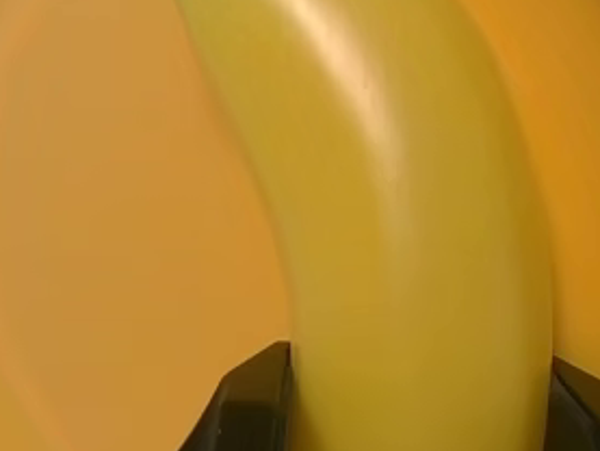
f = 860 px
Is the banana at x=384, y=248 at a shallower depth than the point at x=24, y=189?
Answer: Yep
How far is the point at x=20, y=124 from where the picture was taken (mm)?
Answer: Close to 189 millimetres.
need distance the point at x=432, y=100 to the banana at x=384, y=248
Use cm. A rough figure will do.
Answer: Just about 2 centimetres.
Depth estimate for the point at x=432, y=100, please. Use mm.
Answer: 106 millimetres from the camera.
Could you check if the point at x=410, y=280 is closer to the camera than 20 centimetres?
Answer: Yep
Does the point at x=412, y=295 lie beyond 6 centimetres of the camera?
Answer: Yep
